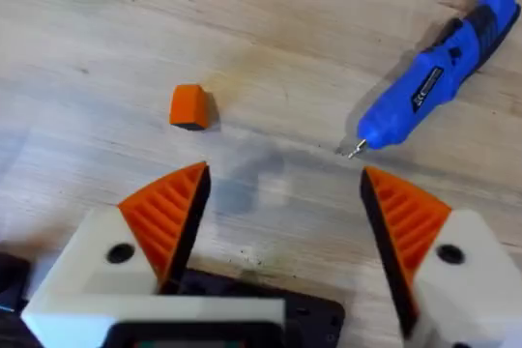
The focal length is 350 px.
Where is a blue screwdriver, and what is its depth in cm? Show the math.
Position in the image: (472, 37)
Edges: (413, 61), (452, 97)
Size in pixels = √((452 - 413)² + (97 - 61)²) = 53 px
Actual size ≈ 5.2 cm
Depth = focal length × actual size / size in pixels = 350 × 5.2 / 53 = 34.3 cm
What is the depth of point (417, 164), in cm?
37.8
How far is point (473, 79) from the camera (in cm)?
37.9
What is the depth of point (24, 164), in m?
0.350
